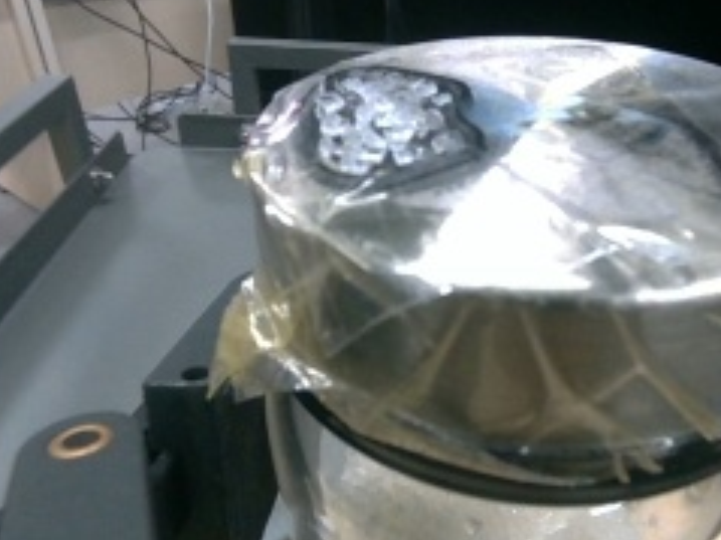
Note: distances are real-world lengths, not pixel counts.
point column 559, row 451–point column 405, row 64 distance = 51 mm
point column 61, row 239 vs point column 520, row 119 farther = point column 61, row 239
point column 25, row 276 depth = 272 mm
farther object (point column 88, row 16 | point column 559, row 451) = point column 88, row 16
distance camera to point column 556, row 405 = 51 mm
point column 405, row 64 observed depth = 81 mm
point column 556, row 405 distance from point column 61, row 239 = 286 mm
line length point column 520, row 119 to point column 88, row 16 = 1643 mm
